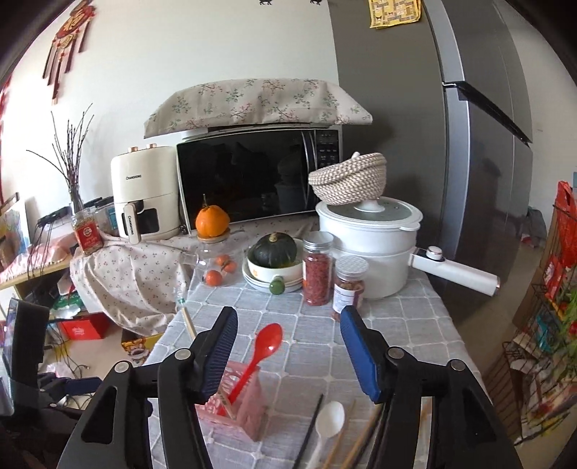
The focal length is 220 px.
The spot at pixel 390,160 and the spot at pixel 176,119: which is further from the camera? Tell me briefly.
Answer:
I think the spot at pixel 390,160.
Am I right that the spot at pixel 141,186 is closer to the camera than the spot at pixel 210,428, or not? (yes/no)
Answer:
no
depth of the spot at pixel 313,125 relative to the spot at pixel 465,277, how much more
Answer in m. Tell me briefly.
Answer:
That's about 0.206m.
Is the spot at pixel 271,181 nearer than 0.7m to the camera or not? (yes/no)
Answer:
yes
